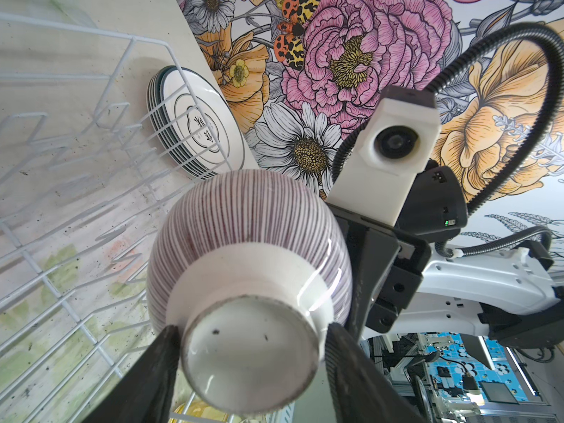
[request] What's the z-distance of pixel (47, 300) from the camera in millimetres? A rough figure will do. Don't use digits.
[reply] One hundred ninety-three millimetres.
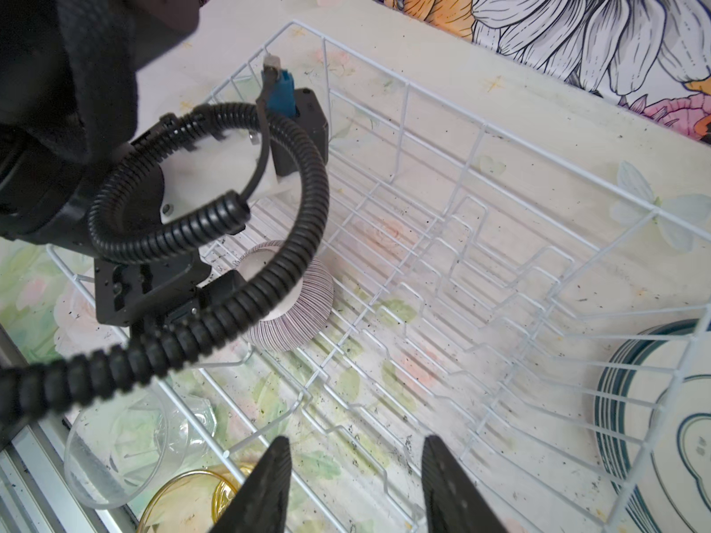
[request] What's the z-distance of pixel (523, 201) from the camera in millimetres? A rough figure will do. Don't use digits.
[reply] Three hundred sixty-five millimetres.
